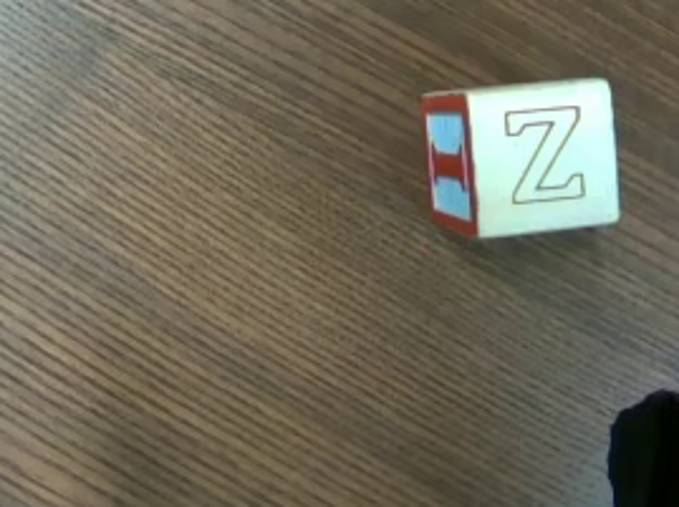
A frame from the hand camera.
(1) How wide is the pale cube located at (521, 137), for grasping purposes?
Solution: Around 3.7 centimeters
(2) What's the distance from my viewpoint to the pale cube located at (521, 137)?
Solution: Around 16.3 centimeters
